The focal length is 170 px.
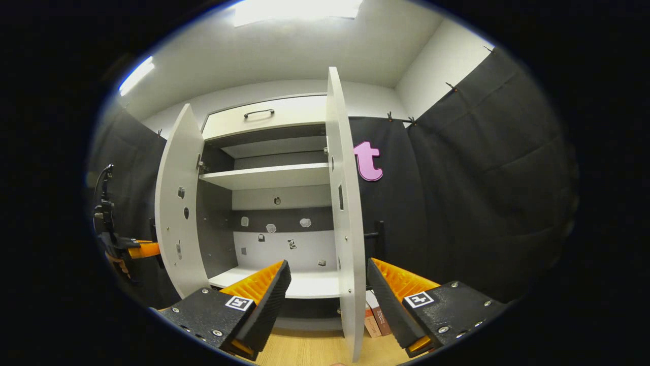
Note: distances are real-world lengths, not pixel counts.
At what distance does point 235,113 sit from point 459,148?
1201mm

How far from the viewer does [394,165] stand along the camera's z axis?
108.7 cm

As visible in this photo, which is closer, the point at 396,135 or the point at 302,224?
the point at 302,224

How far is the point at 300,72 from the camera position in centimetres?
183.8

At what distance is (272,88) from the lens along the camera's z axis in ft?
6.110

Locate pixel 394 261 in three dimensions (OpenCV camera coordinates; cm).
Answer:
(44.2, 54.3, 88.5)

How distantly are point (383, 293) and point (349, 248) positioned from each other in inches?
4.13

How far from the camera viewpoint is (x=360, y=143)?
1115 millimetres

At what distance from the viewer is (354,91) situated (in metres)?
2.047

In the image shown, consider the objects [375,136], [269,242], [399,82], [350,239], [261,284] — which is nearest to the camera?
[261,284]

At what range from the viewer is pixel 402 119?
4.082 feet

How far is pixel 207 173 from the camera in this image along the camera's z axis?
0.542 meters

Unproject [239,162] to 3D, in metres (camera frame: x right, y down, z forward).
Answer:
(-0.473, -0.149, 0.790)

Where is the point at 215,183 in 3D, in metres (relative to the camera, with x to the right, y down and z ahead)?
(-0.489, -0.016, 0.596)

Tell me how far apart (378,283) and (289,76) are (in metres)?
2.736

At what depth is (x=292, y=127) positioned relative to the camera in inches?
21.32

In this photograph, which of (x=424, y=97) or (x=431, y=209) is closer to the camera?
(x=431, y=209)

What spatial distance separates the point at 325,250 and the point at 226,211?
0.543 metres

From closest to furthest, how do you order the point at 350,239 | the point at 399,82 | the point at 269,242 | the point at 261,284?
the point at 261,284 < the point at 350,239 < the point at 269,242 < the point at 399,82

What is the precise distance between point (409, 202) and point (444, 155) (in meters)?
0.448

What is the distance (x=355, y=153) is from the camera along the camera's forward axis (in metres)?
1.069

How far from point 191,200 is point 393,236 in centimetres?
108.7

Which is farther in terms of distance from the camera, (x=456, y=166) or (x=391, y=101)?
(x=391, y=101)
